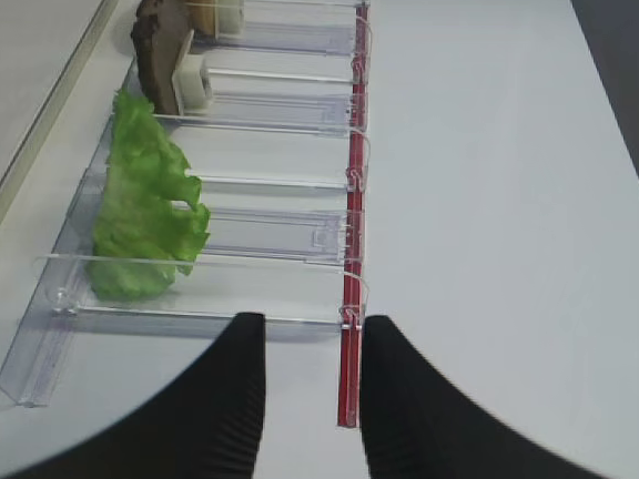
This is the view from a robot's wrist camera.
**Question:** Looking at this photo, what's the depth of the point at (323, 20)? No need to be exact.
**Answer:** 49 cm

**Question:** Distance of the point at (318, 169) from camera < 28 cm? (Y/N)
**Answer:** N

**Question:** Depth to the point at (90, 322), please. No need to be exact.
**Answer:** 31 cm

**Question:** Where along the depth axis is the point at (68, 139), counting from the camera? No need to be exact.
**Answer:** 40 cm

